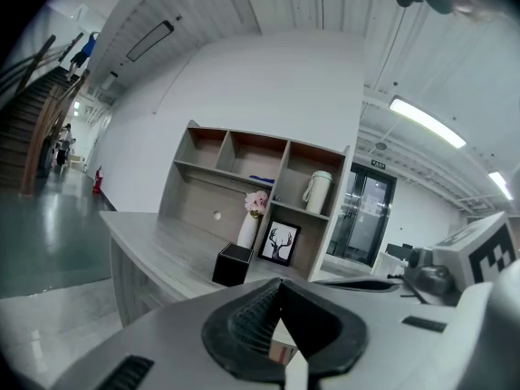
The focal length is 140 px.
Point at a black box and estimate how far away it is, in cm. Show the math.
Pixel: (231, 263)
Edge pixels: (215, 260), (247, 270)
Size in the image = √((247 − 215)² + (270 − 260)²) = 34 px
Real size ≈ 8.7 cm
Distance from the camera = focal length × real size / size in the image = 140 × 8.7 / 34 = 35.8 cm
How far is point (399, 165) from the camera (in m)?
2.544
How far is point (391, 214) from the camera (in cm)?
278.3
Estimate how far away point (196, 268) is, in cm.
36.0
